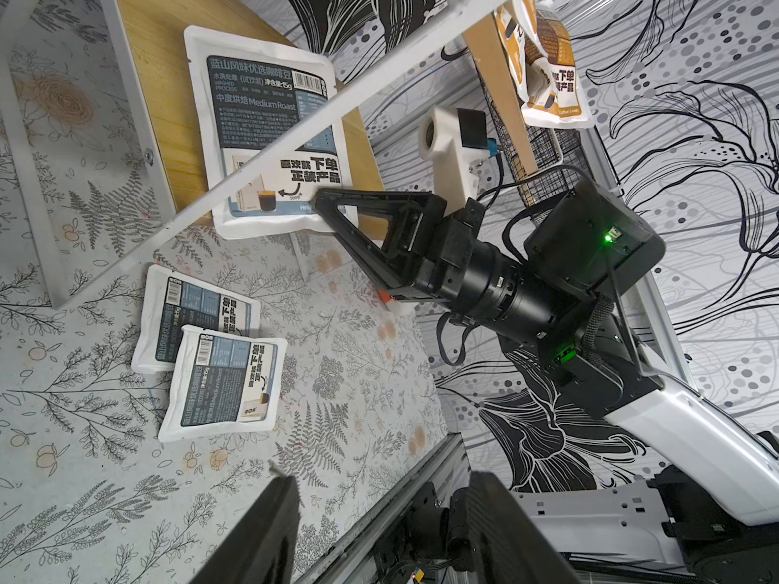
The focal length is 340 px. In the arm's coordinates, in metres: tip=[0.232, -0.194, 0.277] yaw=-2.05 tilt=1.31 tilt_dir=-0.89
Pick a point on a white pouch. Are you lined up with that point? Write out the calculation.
White pouch: pixel (181, 300)
Going straight down, the gripper lands at: (36, 526)
Error right in the image ≈ 0.027 m
Error up in the image ≈ 0.178 m
Image right, in the arm's axes = (cos(yaw), sin(yaw)) = (cos(-2.05), sin(-2.05)) = (-0.461, -0.887)
Image up, in the arm's axes = (-sin(yaw), cos(yaw)) = (0.887, -0.461)
Move = error right × image right + error up × image up = 0.027 × (-0.461, -0.887) + 0.178 × (0.887, -0.461) = (0.145, -0.106) m
Goal = tip + move = (0.232, -0.194) + (0.145, -0.106) = (0.377, -0.300) m
Length of the move = √(0.145² + (-0.106)²) = 0.180 m
Lined up (within 0.02 m)? 0.180 ≥ 0.02, so no
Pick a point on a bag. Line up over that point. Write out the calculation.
Bag: pixel (228, 371)
Going straight down, the gripper lands at: (36, 526)
Error right in the image ≈ 0.087 m
Error up in the image ≈ 0.126 m
Image right, in the arm's axes = (cos(yaw), sin(yaw)) = (cos(-2.05), sin(-2.05)) = (-0.461, -0.887)
Image up, in the arm's axes = (-sin(yaw), cos(yaw)) = (0.887, -0.461)
Move = error right × image right + error up × image up = 0.087 × (-0.461, -0.887) + 0.126 × (0.887, -0.461) = (0.072, -0.135) m
Goal = tip + move = (0.232, -0.194) + (0.072, -0.135) = (0.304, -0.329) m
Length of the move = √(0.072² + (-0.135)²) = 0.153 m
Lined up before moving (within 0.02 m)? 0.153 ≥ 0.02, so no
